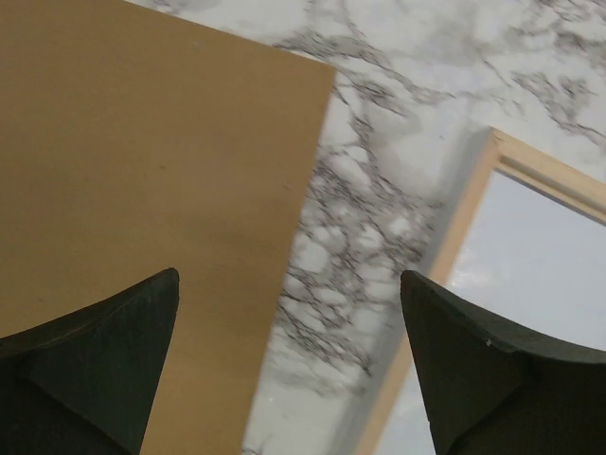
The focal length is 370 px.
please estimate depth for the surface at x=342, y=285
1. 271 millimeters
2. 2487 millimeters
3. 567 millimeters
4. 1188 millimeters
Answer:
1
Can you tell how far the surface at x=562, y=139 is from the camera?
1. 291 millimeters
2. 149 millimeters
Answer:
1
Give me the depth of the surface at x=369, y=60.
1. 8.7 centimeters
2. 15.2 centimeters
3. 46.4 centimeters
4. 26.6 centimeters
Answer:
4
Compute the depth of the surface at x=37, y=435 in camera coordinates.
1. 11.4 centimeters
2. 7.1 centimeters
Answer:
2
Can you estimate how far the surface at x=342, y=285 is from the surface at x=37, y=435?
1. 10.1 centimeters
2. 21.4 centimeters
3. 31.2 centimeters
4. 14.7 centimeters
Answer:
2
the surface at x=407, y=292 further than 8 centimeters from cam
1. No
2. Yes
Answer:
2
